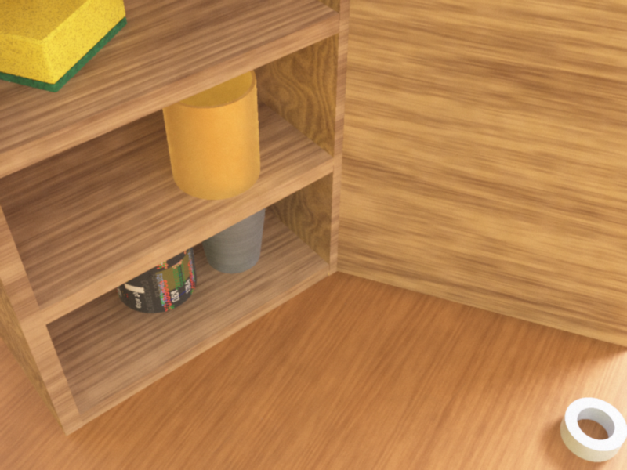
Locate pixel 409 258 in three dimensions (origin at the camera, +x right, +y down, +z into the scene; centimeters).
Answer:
(9.3, 2.3, 75.5)

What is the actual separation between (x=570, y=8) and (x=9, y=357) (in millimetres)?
569

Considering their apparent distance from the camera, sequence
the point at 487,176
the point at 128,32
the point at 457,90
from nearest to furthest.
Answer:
the point at 128,32 < the point at 457,90 < the point at 487,176

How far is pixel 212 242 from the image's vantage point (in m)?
0.746

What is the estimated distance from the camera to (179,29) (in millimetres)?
570

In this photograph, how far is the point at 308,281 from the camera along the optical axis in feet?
2.570

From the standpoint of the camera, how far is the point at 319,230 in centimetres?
77.4

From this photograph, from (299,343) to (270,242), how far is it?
4.85 inches

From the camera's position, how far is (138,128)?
2.347 ft

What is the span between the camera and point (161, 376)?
2.334 ft

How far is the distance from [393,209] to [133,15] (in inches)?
11.26

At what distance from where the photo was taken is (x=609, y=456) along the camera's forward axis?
2.148 ft

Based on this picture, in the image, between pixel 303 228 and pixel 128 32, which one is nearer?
pixel 128 32

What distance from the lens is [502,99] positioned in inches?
23.63

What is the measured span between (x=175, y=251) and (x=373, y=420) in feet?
0.753

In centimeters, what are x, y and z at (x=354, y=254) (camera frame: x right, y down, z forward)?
(4.1, 2.0, 77.8)

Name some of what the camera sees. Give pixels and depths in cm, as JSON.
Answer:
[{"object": "mug", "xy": [215, 139], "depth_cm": 60.5}]

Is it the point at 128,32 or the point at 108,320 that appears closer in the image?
the point at 128,32
